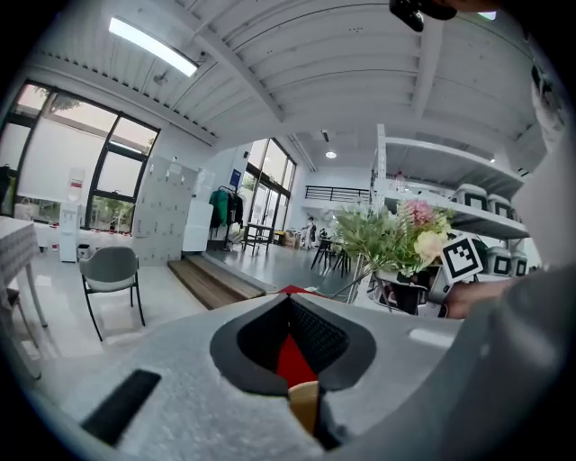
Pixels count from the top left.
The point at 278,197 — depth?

Close to 587 cm.

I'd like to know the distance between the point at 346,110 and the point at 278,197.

Looks like 460 cm.

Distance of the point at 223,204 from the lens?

307 cm, roughly.

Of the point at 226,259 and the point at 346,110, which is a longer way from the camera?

The point at 226,259.

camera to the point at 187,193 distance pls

It's roughly 222 cm from the lens.

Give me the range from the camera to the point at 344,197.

Maybe 619 cm.

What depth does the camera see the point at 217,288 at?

The depth is 169 cm.

